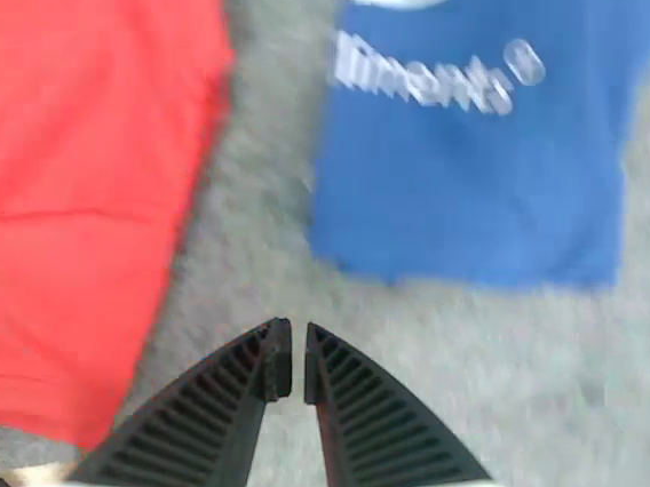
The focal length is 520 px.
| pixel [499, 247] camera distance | 24.0cm |
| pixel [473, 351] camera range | 27.7cm |
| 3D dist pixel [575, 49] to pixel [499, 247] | 9.3cm |
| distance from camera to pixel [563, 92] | 23.7cm |
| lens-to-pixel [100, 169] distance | 22.5cm |
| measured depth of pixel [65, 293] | 23.3cm |
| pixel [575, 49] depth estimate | 23.4cm |
